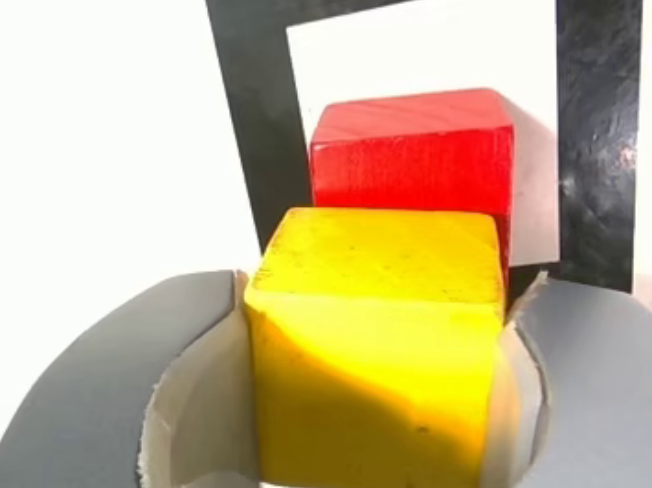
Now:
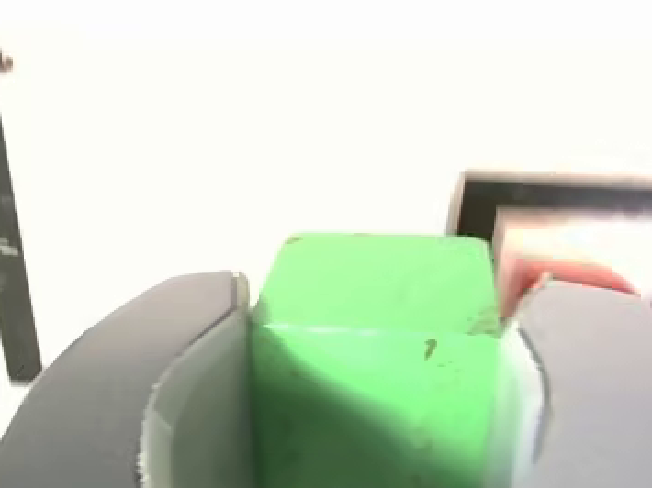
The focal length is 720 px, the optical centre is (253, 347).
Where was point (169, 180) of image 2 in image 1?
out of view
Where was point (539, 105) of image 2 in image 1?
out of view
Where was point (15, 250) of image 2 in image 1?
out of view
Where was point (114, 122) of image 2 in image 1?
out of view
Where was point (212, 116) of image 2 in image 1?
out of view
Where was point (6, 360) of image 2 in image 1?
out of view
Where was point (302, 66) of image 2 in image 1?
out of view
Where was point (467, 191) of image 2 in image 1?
out of view
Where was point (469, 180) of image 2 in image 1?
out of view
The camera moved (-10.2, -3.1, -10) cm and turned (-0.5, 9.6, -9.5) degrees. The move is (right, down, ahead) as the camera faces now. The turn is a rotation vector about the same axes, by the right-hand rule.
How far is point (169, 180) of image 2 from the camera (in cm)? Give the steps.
In image 1: out of view, so can't triangulate
Estimated depth ≈ 27.7 cm
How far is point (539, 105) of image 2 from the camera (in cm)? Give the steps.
In image 1: out of view, so can't triangulate
Estimated depth ≈ 24.9 cm
